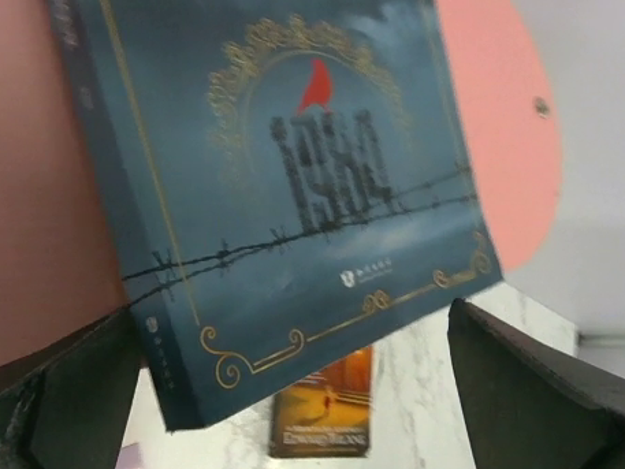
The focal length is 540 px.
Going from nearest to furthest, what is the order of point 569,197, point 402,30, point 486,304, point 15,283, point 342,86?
point 15,283 → point 342,86 → point 402,30 → point 569,197 → point 486,304

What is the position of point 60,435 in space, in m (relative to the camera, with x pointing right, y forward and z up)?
(-0.047, 0.097, -0.037)

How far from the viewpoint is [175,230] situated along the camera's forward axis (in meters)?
0.144

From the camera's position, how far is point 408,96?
0.208 m

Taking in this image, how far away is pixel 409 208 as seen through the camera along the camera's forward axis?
199mm

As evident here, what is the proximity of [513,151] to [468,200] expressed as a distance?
0.093 m

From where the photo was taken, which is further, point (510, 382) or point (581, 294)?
point (581, 294)

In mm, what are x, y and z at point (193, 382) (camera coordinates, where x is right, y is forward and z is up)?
(-31, 137, -38)

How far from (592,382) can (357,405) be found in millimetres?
578

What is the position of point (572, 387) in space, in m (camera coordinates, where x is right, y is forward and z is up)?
(0.042, 0.087, -0.025)

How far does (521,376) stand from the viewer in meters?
0.100

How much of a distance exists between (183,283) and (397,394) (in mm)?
630

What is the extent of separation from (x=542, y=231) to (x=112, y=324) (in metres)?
0.252

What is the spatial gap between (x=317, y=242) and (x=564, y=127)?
0.433m

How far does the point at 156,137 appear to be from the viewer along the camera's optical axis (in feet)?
0.477

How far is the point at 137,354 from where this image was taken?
0.141 metres

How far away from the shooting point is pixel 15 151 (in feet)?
0.450

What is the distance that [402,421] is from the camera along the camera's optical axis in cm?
71.7

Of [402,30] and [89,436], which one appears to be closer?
[89,436]

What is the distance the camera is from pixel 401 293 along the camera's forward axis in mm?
189

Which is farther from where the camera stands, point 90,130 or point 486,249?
point 486,249

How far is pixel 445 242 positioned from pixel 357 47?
8.0 cm

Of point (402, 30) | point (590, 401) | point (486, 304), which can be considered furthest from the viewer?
point (486, 304)
